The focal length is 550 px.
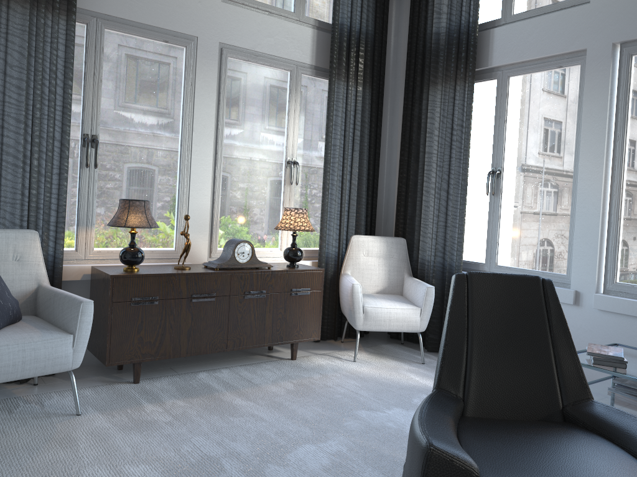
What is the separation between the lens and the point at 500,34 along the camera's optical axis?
3.85 metres

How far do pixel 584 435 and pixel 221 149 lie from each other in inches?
108

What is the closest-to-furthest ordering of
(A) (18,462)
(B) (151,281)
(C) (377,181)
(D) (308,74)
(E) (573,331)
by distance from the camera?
(A) (18,462)
(B) (151,281)
(E) (573,331)
(D) (308,74)
(C) (377,181)

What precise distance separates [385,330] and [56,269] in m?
2.06

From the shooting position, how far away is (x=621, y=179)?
320 cm

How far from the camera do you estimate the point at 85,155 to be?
127 inches

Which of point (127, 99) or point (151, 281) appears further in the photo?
point (127, 99)

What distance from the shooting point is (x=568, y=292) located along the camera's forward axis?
3.36 meters

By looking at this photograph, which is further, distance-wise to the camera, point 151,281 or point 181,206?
point 181,206

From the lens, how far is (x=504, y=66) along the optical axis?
3.87 metres

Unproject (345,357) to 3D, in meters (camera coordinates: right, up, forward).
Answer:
(0.19, -0.97, 3.77)

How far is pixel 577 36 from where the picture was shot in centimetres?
340

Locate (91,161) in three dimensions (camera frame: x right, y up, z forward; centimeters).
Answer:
(-133, 32, 324)

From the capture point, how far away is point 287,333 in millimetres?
3546

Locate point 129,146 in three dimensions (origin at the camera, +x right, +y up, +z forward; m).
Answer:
(-1.16, 0.43, 3.39)

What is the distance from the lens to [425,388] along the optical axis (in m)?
3.22

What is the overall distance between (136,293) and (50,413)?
2.27 feet

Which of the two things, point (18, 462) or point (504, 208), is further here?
point (504, 208)

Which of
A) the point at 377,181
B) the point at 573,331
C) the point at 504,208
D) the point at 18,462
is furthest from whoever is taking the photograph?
the point at 377,181

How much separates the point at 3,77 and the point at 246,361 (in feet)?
7.04

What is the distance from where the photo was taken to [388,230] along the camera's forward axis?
4.68 m

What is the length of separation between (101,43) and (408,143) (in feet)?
7.63

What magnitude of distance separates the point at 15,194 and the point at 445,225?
2.77m
